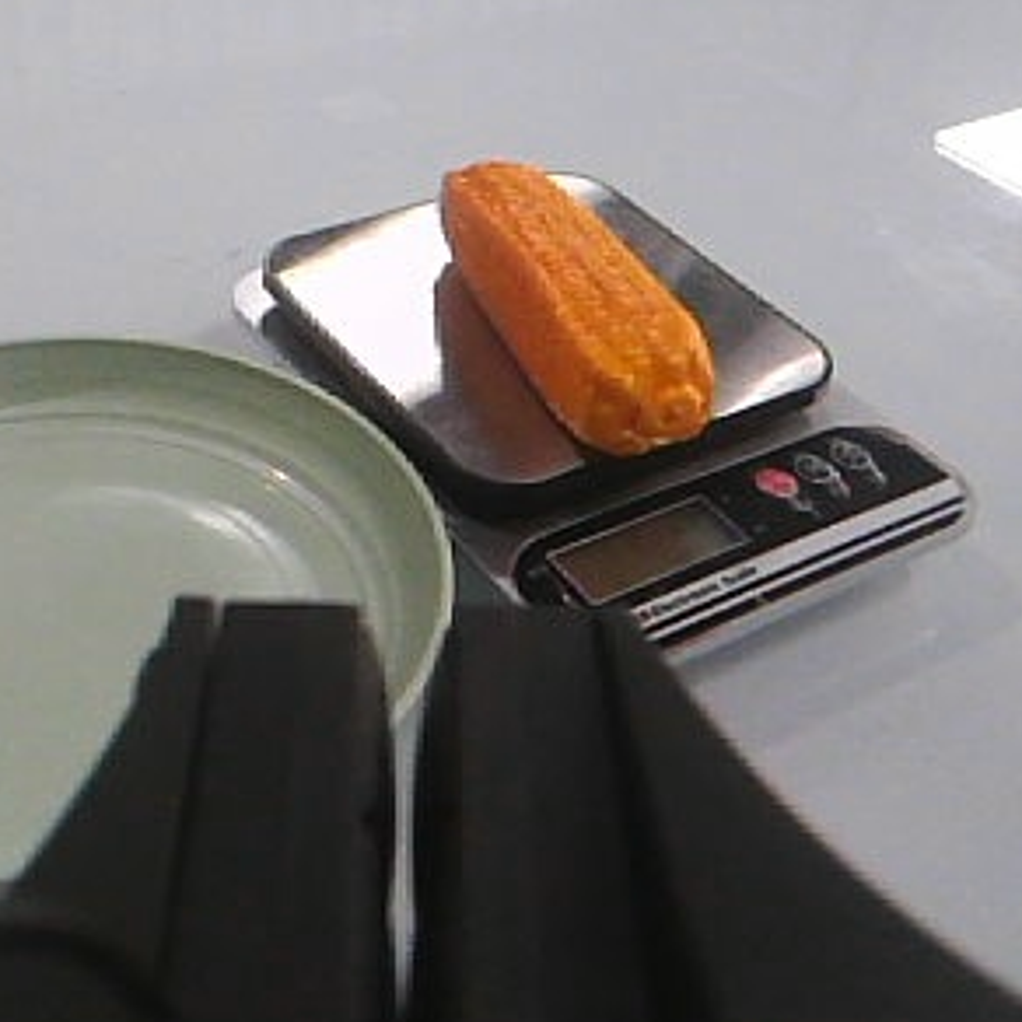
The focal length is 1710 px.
Operator: the corn @ x=603, y=341 how wide
I need it in centimetres.
Robot: 4.5 cm
Operator: Camera-to-corn @ x=603, y=341 range in centimetres?
Robot: 45.5 cm
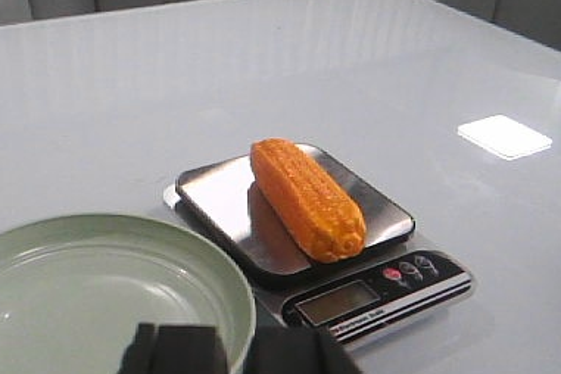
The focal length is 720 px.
Operator: Camera-to-corn @ x=321, y=218 range in centimetres?
Robot: 45.3 cm
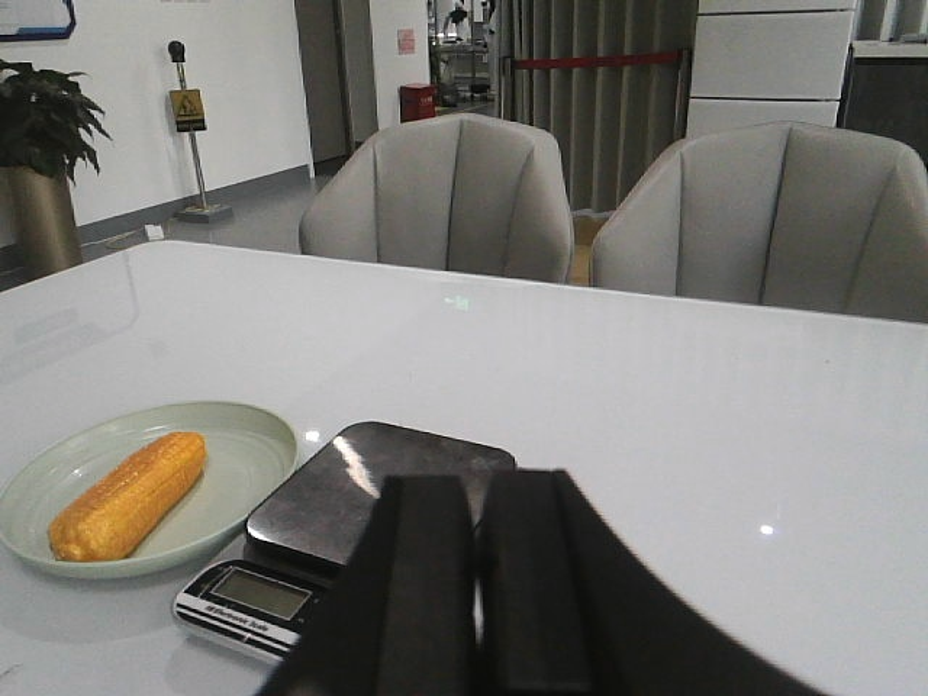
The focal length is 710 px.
Operator: Camera-to-corn @ x=102, y=528 range in centimetres?
Robot: 43.0 cm
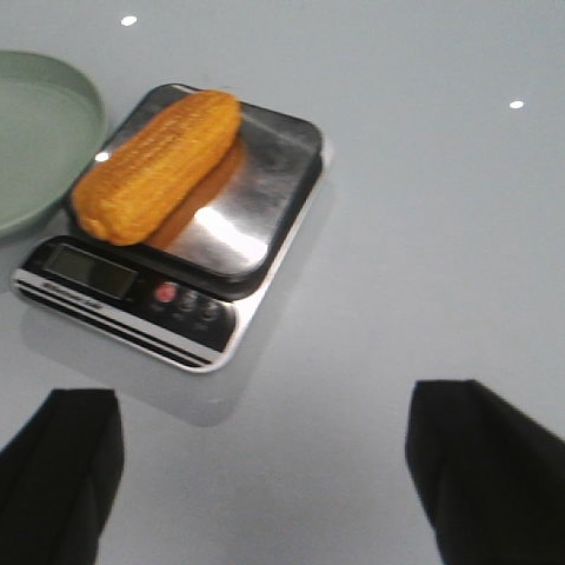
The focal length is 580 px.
Operator: Camera-to-corn @ x=123, y=199 range in centimetres?
Robot: 31.8 cm
